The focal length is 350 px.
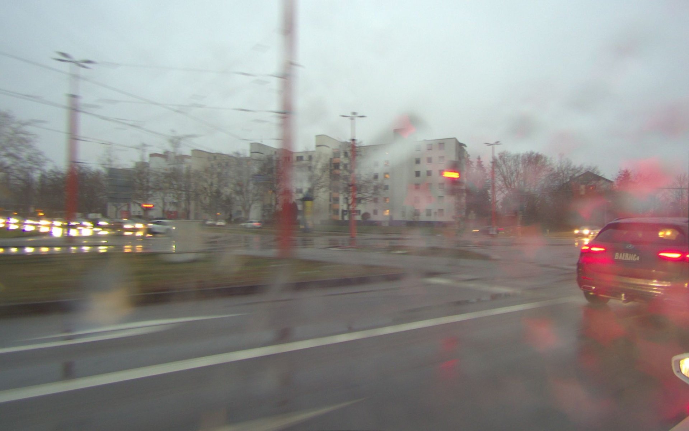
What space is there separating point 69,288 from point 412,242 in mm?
15922

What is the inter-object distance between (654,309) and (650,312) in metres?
0.06

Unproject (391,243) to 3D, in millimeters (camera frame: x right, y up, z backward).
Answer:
(2512, -1355, -19899)

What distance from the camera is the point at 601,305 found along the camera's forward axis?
17.1 ft

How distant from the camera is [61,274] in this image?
8.11 meters

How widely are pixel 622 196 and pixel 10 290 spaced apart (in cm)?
1006

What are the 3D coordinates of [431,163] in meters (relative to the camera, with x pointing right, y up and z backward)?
(18.60, 11.40, -77.58)

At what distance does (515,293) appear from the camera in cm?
703

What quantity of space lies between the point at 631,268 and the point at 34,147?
86.0m

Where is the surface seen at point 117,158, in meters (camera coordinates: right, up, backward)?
(-39.64, 9.78, -60.96)

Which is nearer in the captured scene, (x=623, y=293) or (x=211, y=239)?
(x=623, y=293)

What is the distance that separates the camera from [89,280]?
7.19 m

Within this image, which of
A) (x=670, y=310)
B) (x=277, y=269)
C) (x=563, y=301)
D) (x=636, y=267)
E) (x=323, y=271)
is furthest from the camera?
(x=277, y=269)

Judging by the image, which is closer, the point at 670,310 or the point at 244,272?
the point at 670,310

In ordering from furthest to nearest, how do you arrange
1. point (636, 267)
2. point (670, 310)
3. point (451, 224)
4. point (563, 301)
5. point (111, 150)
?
point (111, 150), point (451, 224), point (563, 301), point (636, 267), point (670, 310)

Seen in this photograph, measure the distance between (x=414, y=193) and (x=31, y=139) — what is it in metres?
74.3

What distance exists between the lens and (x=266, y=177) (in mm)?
18433

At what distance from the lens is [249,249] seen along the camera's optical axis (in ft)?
60.4

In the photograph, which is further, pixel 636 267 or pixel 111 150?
pixel 111 150

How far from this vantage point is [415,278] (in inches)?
347

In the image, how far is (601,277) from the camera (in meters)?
5.39

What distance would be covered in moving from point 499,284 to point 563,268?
2585mm

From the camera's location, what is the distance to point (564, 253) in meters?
5.85
